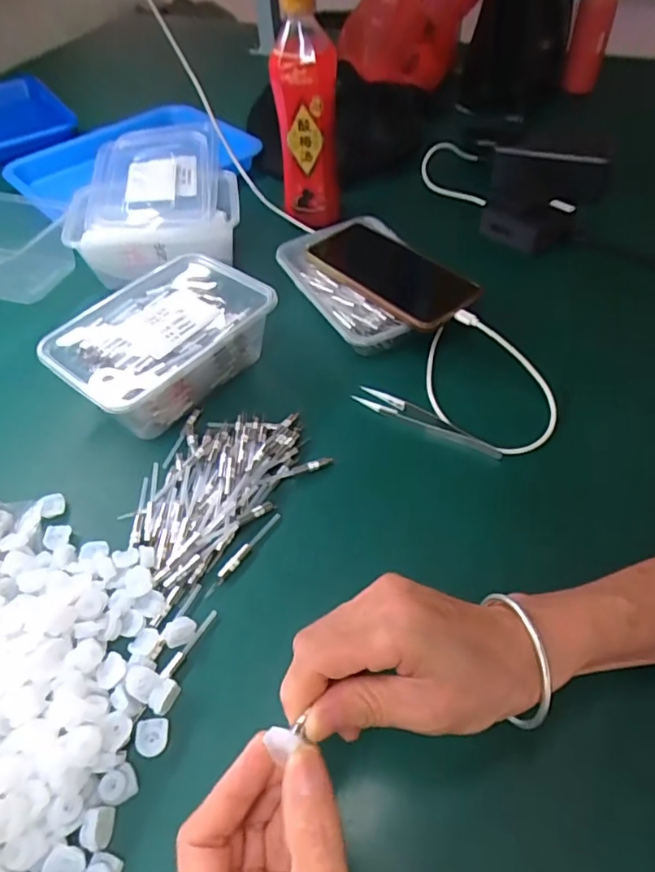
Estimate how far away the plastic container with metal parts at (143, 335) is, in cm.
47.1
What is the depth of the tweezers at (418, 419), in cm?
44.2
